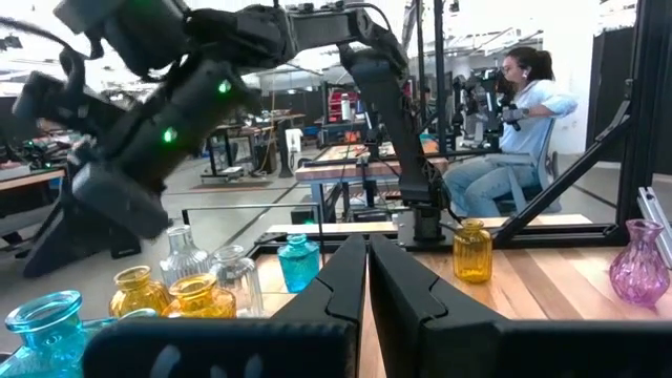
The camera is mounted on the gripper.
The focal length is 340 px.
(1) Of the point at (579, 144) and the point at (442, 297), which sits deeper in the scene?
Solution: point at (579, 144)
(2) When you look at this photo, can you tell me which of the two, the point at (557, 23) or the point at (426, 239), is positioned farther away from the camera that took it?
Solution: point at (557, 23)
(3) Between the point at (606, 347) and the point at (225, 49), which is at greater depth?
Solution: point at (225, 49)
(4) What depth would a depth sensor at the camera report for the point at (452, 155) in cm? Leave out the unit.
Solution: 187.1
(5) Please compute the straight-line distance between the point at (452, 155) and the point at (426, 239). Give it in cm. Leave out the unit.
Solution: 130.0
